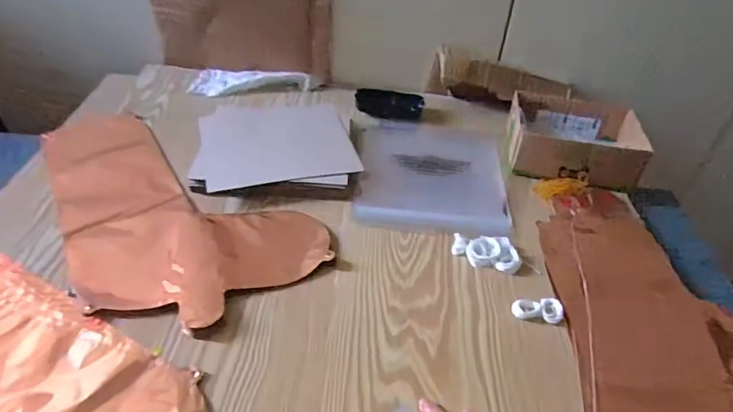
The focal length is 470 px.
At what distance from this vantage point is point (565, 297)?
50.8 cm

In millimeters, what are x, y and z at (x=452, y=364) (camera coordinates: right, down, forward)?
(83, 151, 447)

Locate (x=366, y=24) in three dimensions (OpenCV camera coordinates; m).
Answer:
(0.002, -0.313, 0.819)

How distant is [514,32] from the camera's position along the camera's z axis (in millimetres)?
787

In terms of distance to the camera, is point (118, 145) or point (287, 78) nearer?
point (118, 145)

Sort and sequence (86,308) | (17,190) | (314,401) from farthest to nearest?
1. (17,190)
2. (86,308)
3. (314,401)

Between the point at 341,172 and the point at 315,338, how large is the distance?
0.248 metres

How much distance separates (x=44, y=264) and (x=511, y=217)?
1.729 ft

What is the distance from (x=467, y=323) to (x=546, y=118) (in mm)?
404

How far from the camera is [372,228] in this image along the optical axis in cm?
57.9

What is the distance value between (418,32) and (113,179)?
1.744 ft

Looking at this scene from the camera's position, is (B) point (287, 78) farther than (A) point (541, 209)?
Yes

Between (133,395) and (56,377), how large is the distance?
6.7 centimetres

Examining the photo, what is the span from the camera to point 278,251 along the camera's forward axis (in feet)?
1.765

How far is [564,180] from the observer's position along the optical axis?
65.0 cm

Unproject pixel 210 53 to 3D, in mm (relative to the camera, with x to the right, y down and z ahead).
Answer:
(-263, -260, 833)

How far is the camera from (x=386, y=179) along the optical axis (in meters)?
0.653

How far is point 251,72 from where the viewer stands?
2.773 ft

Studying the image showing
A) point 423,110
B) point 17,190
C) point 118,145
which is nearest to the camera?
point 17,190

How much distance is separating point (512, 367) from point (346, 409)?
0.162m

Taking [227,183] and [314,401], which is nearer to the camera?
[314,401]

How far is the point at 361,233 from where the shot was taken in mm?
570

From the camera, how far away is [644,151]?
615mm
